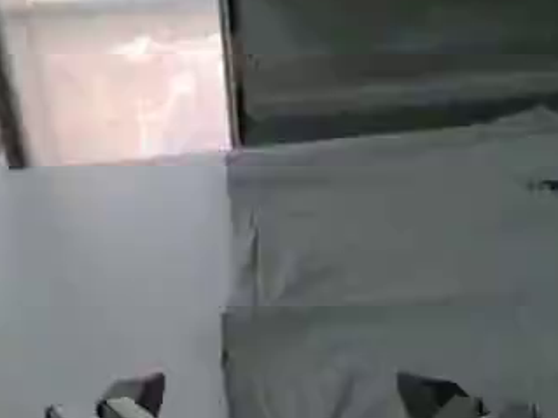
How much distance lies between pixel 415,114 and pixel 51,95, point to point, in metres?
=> About 1.06 metres.
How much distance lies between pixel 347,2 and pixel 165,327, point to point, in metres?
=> About 1.32 metres.
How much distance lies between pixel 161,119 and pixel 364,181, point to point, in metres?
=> About 1.31 metres.
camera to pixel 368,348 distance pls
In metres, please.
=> About 0.30 metres.
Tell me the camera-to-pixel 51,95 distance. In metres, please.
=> About 1.72 metres.
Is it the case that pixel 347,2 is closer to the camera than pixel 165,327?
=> No.
